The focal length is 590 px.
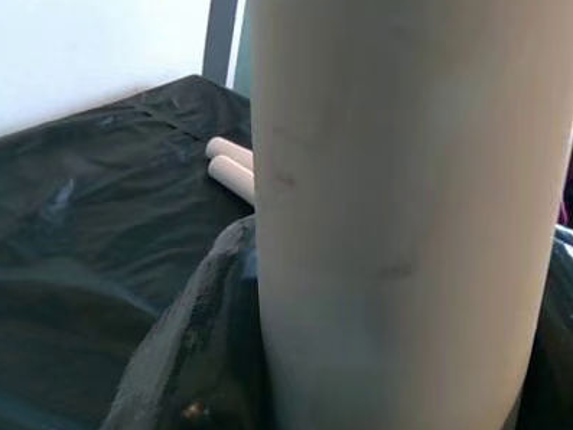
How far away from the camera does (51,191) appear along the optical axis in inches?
22.78

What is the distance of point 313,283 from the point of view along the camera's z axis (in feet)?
0.193

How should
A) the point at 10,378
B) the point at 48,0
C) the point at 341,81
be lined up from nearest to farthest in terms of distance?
the point at 341,81 < the point at 10,378 < the point at 48,0

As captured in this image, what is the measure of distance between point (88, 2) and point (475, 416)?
29.09 inches

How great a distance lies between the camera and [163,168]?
2.161ft

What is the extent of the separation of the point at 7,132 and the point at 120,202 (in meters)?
0.201

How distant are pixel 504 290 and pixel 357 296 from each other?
15mm

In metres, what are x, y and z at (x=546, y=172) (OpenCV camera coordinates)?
(0.025, -0.004, 0.055)

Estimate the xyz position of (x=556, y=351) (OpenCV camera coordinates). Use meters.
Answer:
(0.028, 0.014, 0.061)

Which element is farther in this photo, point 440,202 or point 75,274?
point 75,274

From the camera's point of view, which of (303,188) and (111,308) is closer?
(303,188)

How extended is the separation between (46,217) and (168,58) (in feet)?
1.299

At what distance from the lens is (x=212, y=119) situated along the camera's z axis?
0.781 m

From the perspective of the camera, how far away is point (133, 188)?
1.997 feet

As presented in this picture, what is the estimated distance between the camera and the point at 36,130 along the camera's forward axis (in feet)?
2.252

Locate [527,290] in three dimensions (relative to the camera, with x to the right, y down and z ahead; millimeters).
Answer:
(25, 8, 60)

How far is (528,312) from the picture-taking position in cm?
6.1

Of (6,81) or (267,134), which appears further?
(6,81)

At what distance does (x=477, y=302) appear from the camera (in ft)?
0.187

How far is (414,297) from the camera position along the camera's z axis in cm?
5.6

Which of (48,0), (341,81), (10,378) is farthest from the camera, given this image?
(48,0)

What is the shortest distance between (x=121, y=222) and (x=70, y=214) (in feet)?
0.155

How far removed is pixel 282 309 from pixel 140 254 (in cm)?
47.1
